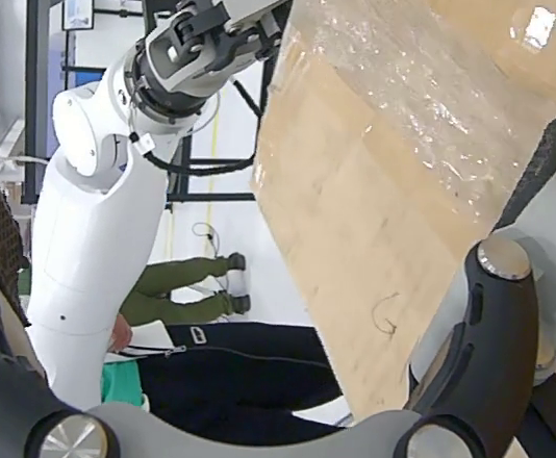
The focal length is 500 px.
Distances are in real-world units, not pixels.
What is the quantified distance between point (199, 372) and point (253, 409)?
116mm

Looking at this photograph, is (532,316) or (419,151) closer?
(532,316)

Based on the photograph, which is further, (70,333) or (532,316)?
(70,333)

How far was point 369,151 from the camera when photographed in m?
0.187

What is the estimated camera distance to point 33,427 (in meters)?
0.067

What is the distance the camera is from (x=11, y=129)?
224.81 inches

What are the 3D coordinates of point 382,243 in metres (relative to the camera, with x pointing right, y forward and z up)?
(0.036, 0.185, -0.005)

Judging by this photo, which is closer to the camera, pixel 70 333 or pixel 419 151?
pixel 419 151

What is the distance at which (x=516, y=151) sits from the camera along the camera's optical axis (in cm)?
12.7

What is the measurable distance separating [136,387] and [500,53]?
89.8 centimetres

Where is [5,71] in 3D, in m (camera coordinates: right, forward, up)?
(-3.202, 5.513, 1.779)

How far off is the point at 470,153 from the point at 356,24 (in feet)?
0.246

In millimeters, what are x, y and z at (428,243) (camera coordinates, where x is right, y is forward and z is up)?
(46, 163, -5)

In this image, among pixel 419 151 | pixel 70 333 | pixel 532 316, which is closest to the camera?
pixel 532 316

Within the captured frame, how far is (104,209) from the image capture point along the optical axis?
0.423 meters

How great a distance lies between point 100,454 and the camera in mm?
65

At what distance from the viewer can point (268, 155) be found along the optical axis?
26.9 cm

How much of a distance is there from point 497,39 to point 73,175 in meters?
0.403

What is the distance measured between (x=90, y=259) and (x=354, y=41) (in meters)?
0.338

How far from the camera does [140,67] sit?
0.355 meters

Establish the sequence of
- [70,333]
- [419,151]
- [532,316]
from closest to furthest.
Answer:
1. [532,316]
2. [419,151]
3. [70,333]

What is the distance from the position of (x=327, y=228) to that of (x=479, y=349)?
14.8 centimetres

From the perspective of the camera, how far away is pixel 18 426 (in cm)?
6.7
